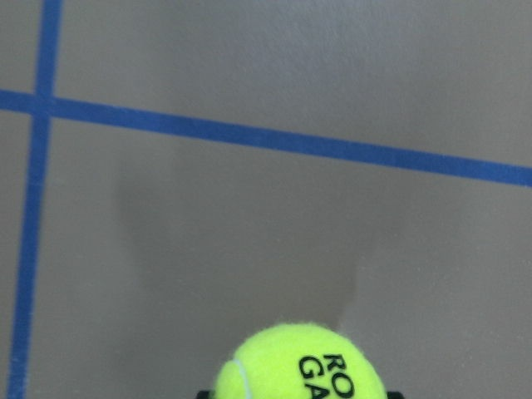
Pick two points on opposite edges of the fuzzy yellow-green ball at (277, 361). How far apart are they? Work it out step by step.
Physical span ~ 5.0 cm
Edges: (229, 361), (367, 361)
Apparent span = 367 - 229 = 138 px
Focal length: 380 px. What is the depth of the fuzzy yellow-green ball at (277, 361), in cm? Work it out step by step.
Depth = focal length * physical span / apparent span = 380 * 5.0 / 138 = 13.8 cm
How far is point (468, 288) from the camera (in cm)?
20.5
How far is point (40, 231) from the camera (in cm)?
19.9
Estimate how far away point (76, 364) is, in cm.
20.4
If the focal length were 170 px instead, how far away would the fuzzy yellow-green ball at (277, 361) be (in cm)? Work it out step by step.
Depth = focal length * physical span / apparent span = 170 * 5.0 / 138 = 6.2 cm
